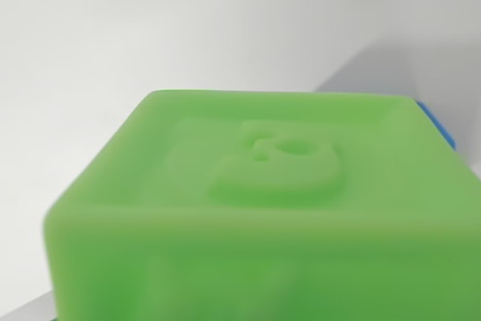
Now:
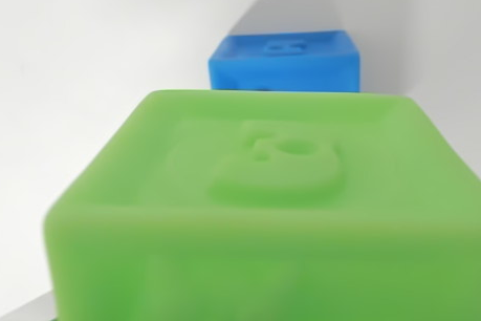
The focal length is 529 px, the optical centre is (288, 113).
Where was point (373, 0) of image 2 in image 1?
[449, 76]
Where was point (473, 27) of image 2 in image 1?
out of view
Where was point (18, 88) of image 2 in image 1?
[98, 134]
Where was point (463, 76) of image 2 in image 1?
out of view
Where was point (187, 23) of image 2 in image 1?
[268, 85]
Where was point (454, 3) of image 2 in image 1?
out of view
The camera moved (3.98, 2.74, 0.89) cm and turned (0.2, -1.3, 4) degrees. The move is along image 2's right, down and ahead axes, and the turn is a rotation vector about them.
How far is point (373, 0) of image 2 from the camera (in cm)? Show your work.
In image 1: (449, 76)
Lens distortion: small
With the camera's turn undone = (449, 76) rotated by (-0.2, 1.3, -4) degrees = (459, 66)
Shift in x = 459 − 373 = 86 px
Pixels from centre = 459 − 288 = 171 px
Depth = (focal length × move right − pixels from centre × move ahead) ÷ shift = (529 × 3.98 − 171 × 0.89) ÷ 86 = (2105.42 − 152.19) ÷ 86 = 1953.23 ÷ 86 = 22.7 cm
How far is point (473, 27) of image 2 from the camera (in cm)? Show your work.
In image 1: out of view, so can't triangulate
Estimated depth ≈ 23.1 cm
